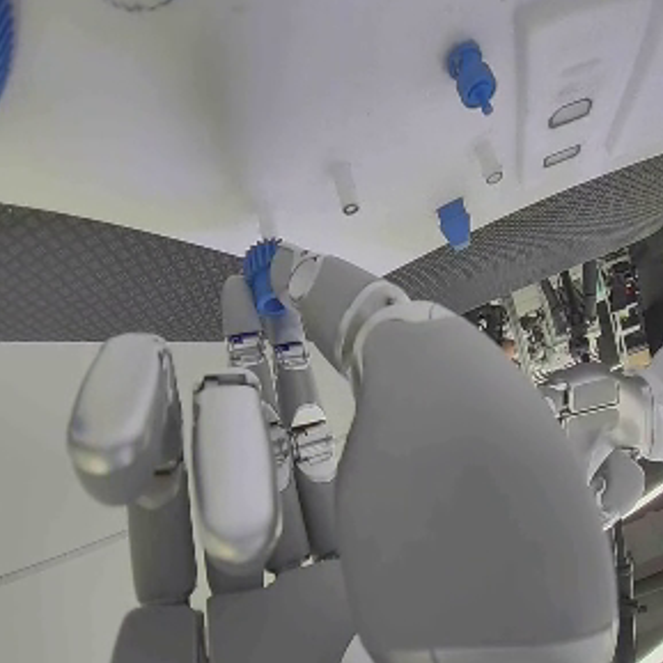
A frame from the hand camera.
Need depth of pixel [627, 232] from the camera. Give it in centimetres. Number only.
33.7

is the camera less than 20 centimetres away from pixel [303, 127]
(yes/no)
Yes.

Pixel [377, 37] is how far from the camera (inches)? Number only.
3.4

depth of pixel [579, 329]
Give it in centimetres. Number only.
56.8

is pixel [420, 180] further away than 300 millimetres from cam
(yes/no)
No.

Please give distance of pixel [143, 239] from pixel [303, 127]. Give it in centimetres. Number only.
10.1

